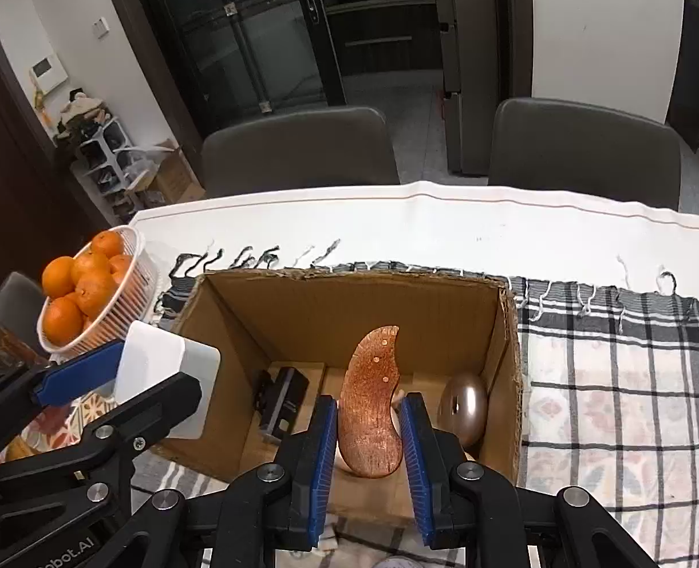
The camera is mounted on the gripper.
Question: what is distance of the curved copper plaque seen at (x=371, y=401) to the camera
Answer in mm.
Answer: Close to 116 mm.

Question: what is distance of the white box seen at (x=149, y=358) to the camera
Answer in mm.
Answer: Close to 141 mm.

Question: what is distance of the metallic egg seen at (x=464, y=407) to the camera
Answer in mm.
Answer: Close to 253 mm.

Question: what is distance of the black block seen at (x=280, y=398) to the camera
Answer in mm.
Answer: Close to 305 mm.

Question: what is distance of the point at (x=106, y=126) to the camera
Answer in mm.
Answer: Close to 1334 mm.

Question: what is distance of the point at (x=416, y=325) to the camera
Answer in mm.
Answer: Close to 260 mm.

